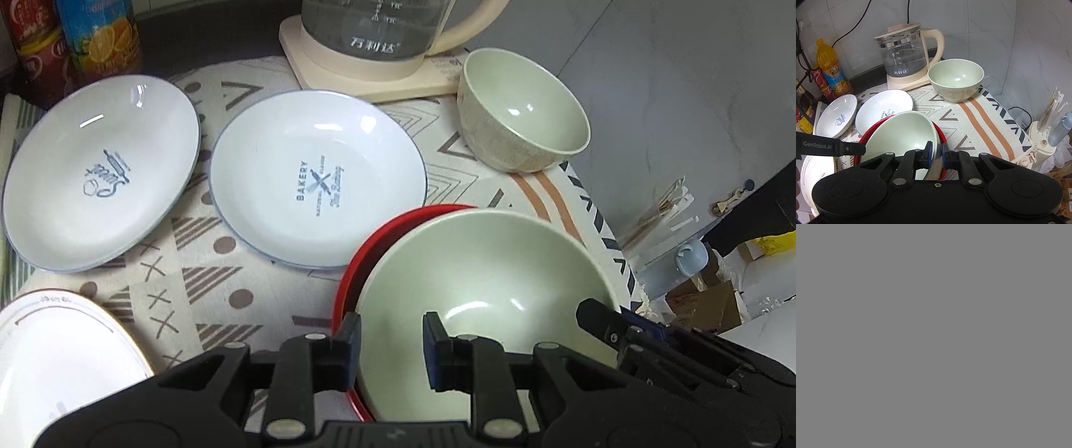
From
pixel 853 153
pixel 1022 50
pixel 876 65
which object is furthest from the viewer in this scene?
pixel 1022 50

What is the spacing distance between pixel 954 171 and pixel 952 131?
0.089m

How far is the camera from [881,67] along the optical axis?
0.471 meters

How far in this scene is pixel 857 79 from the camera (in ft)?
1.478

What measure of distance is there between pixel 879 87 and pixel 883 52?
15.0 cm

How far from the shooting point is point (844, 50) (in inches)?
14.03

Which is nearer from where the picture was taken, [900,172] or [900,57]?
[900,172]

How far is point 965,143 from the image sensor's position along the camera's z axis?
0.855 ft

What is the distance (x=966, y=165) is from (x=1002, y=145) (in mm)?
212

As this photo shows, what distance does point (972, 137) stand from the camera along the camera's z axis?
0.874 ft

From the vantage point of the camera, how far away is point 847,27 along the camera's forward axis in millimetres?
301

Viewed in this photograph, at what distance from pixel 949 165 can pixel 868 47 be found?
1.685 ft

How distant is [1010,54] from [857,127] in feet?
3.103

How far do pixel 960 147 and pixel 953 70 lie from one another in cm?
23.4

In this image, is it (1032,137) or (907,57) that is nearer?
(907,57)

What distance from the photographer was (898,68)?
340 mm

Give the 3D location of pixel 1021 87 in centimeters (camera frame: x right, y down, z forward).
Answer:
(59.4, -18.7, 76.9)

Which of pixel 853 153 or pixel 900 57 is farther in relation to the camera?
pixel 900 57

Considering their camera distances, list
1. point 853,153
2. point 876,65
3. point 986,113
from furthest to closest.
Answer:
1. point 876,65
2. point 986,113
3. point 853,153

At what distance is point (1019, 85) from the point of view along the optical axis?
0.779 metres

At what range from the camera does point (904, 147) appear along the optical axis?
0.200 metres

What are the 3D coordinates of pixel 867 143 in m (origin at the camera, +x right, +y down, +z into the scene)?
(-0.107, 0.045, 0.173)

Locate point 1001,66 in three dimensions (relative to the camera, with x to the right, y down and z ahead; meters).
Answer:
(0.442, -0.331, 0.770)
